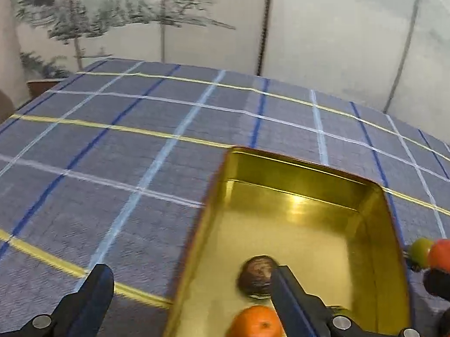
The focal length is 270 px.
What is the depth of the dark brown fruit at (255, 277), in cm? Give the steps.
Real size ≈ 3.4 cm
Edge pixels: (250, 298), (261, 255)
Size in pixels = √((261 − 250)² + (298 − 255)²) = 44 px
Depth = focal length × real size ÷ size in pixels = 270 × 3.4 ÷ 44 = 20.9 cm
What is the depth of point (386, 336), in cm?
6.1
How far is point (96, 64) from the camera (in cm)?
59.4
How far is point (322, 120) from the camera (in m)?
0.417
